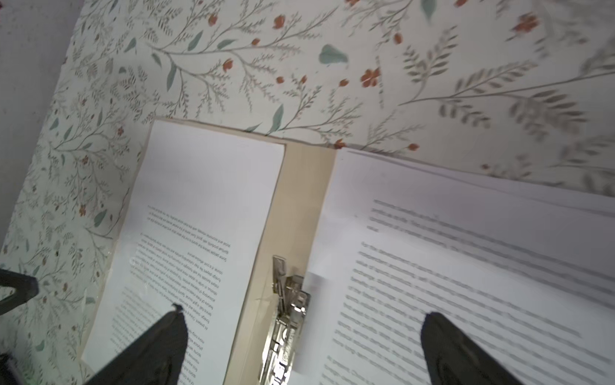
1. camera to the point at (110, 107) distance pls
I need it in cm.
38.0 centimetres.
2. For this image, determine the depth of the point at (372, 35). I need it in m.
0.216 metres.
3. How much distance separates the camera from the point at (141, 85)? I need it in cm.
35.3 centimetres.
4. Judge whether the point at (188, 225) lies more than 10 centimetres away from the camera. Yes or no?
Yes.
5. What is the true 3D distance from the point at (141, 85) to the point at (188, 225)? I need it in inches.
8.8 inches.
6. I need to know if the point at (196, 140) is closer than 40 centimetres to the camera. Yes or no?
Yes.
